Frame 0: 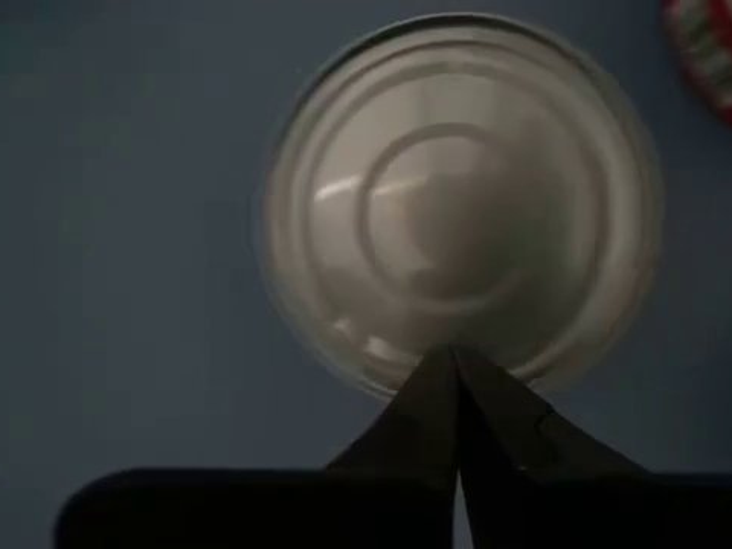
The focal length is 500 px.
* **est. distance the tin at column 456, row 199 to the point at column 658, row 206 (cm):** 5.9
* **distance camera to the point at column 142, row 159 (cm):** 16.6
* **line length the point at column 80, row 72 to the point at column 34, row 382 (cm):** 10.9
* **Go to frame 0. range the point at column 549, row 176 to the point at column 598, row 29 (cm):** 5.2
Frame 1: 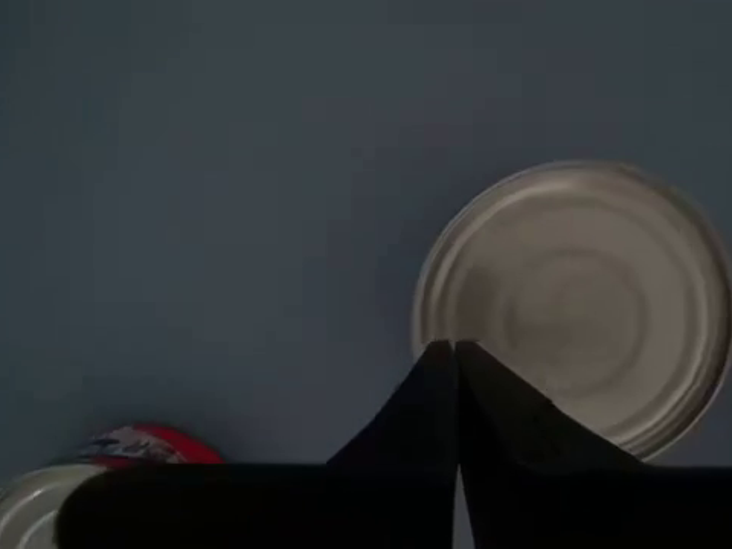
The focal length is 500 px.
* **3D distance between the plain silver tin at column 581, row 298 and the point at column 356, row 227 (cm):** 7.7
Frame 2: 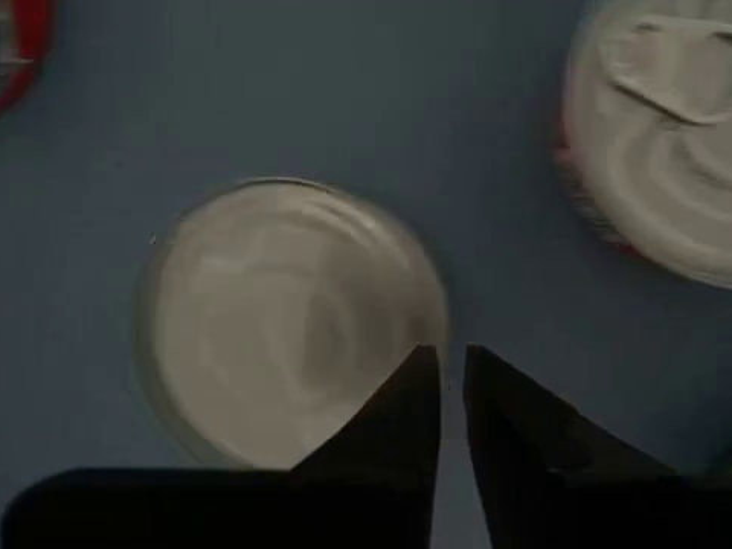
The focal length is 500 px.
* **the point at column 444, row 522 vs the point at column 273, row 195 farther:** point at column 444, row 522
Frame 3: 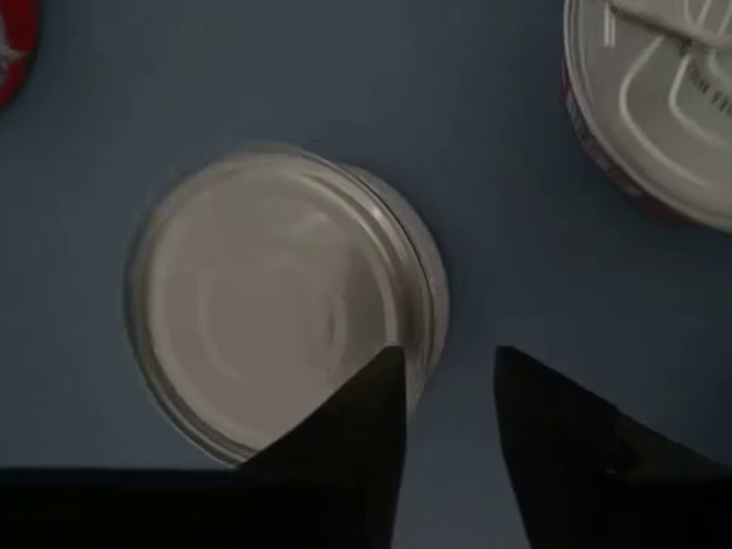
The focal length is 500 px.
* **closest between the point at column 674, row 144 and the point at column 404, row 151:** point at column 674, row 144
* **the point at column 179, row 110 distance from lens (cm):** 16.5
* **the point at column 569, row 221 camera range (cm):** 13.0
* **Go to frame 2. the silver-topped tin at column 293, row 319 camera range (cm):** 13.1
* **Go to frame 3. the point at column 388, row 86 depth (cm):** 14.1
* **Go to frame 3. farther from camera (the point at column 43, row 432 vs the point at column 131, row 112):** point at column 43, row 432
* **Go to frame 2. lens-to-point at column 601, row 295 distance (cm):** 14.1
